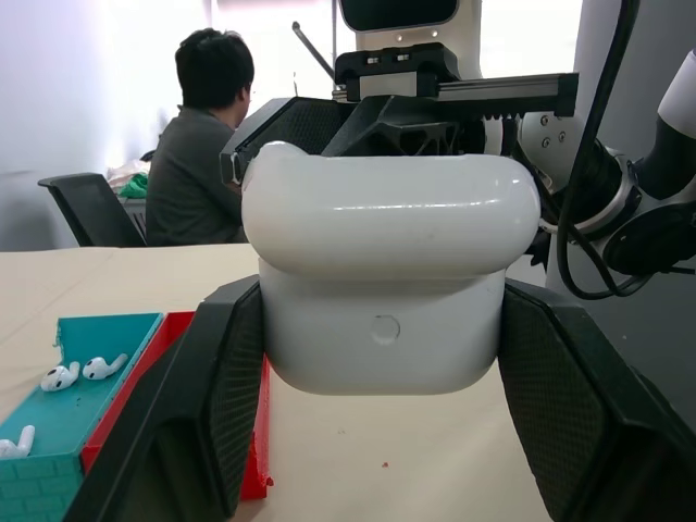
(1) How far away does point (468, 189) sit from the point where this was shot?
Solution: 7.3 centimeters.
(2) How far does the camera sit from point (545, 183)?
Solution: 26.1 centimeters.
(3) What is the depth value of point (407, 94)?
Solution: 13.4 centimeters.
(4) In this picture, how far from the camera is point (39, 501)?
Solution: 19.3 centimeters.
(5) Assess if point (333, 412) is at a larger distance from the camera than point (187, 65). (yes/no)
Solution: No.
